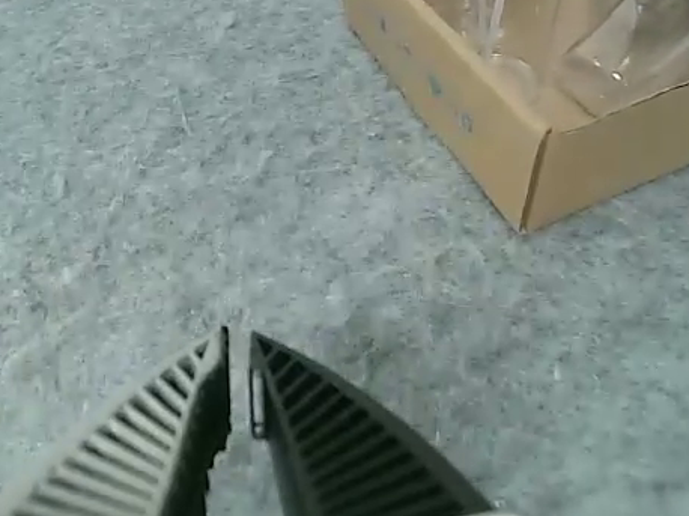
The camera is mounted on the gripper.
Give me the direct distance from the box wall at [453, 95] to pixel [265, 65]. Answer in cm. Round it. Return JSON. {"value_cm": 10}
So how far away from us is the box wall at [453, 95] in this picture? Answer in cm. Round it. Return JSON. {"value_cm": 25}
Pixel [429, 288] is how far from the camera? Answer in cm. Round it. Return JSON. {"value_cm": 23}
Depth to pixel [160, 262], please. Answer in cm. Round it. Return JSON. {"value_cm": 25}
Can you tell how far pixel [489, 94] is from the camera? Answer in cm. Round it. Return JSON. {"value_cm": 23}
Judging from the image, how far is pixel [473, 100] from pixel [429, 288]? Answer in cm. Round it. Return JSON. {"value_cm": 7}
